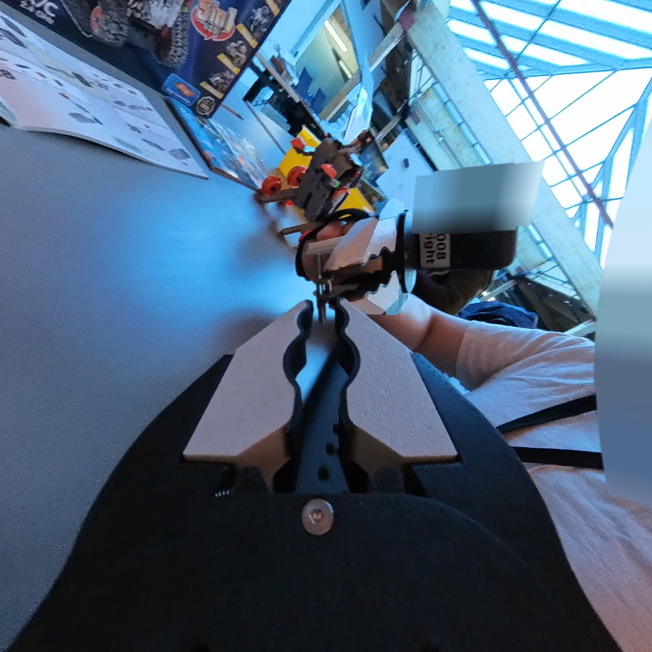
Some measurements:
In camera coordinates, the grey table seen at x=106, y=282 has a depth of 0.163 m.
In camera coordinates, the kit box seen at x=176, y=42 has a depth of 0.333 m.
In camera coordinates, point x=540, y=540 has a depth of 0.050 m.
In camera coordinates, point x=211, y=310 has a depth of 0.218 m.
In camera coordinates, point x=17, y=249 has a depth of 0.137 m.
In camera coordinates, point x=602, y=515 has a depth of 0.208 m.
